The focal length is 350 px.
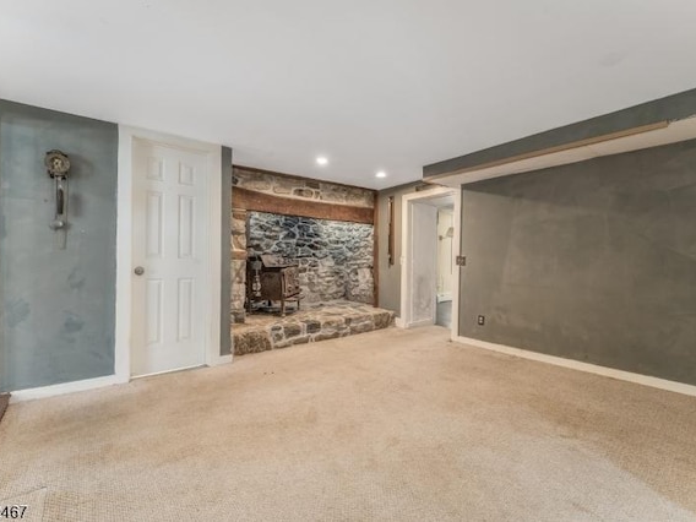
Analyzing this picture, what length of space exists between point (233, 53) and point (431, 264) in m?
4.14

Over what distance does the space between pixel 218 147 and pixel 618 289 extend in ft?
12.8

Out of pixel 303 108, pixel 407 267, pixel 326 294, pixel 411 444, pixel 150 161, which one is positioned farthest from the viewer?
pixel 326 294

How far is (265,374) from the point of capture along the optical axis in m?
3.13

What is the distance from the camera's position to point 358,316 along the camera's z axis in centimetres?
471

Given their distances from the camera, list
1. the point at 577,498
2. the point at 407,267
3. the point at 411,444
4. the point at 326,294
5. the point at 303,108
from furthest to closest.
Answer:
the point at 326,294 > the point at 407,267 > the point at 303,108 > the point at 411,444 > the point at 577,498

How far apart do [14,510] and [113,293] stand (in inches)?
66.2

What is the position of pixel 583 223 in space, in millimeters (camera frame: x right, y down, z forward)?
(2248, -356, 3257)

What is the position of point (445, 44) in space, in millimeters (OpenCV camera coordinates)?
(500, -1108, 1764)

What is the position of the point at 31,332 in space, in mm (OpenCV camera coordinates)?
(-2327, 527, 2585)

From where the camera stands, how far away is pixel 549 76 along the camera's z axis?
205 cm

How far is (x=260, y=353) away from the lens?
12.4ft

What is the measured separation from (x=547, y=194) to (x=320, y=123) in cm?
241

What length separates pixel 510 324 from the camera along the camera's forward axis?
3.80 meters

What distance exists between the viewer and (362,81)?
2147mm

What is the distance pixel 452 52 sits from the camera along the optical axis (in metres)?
1.82

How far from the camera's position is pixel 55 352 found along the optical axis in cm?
267

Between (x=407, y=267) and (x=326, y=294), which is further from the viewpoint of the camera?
(x=326, y=294)

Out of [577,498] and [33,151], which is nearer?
[577,498]

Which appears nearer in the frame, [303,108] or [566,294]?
[303,108]

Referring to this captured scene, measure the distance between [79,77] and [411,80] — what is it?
2.06m

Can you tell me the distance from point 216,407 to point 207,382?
548mm

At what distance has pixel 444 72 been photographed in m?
2.04
